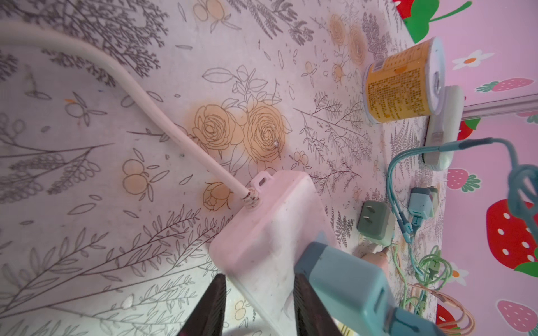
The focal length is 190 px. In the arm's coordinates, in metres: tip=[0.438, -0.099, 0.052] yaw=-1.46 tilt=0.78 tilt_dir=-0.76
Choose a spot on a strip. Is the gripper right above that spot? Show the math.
Strip: pixel (271, 221)
Spot straight below the gripper: (249, 277)
Offset right in the picture ≈ 0.014 m
Offset up in the picture ≈ 0.027 m
Picture right, in the arm's axes = (cos(yaw), sin(yaw)) = (cos(-1.46), sin(-1.46)) = (0.111, -0.994)
Picture up, in the arm's axes = (-sin(yaw), cos(yaw)) = (0.994, 0.111)
Move = offset right × picture right + offset up × picture up = 0.014 × (0.111, -0.994) + 0.027 × (0.994, 0.111) = (0.028, -0.011) m
New position = tip + move = (0.438, -0.099) + (0.028, -0.011) = (0.466, -0.110) m
Length of the move = √(0.028² + (-0.011)²) = 0.030 m
Lined up (within 0.02 m)? 0.030 ≥ 0.02, so no
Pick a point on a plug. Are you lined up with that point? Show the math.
Plug: pixel (343, 279)
Spot straight below the gripper: (249, 277)
Offset right in the picture ≈ 0.039 m
Offset up in the picture ≈ 0.000 m
Picture right, in the arm's axes = (cos(yaw), sin(yaw)) = (cos(-1.46), sin(-1.46)) = (0.111, -0.994)
Picture up, in the arm's axes = (-sin(yaw), cos(yaw)) = (0.994, 0.111)
Move = offset right × picture right + offset up × picture up = 0.039 × (0.111, -0.994) + 0.000 × (0.994, 0.111) = (0.004, -0.039) m
New position = tip + move = (0.438, -0.099) + (0.004, -0.039) = (0.442, -0.138) m
Length of the move = √(0.004² + (-0.039)²) = 0.039 m
Lined up (within 0.02 m)? 0.039 ≥ 0.02, so no
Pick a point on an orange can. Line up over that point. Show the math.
Orange can: pixel (398, 84)
Spot straight below the gripper: (249, 277)
Offset right in the picture ≈ 0.185 m
Offset up in the picture ≈ 0.142 m
Picture right, in the arm's axes = (cos(yaw), sin(yaw)) = (cos(-1.46), sin(-1.46)) = (0.111, -0.994)
Picture up, in the arm's axes = (-sin(yaw), cos(yaw)) = (0.994, 0.111)
Move = offset right × picture right + offset up × picture up = 0.185 × (0.111, -0.994) + 0.142 × (0.994, 0.111) = (0.162, -0.168) m
New position = tip + move = (0.438, -0.099) + (0.162, -0.168) = (0.600, -0.267) m
Length of the move = √(0.162² + (-0.168)²) = 0.233 m
Lined up before the move (within 0.02 m)? 0.233 ≥ 0.02, so no
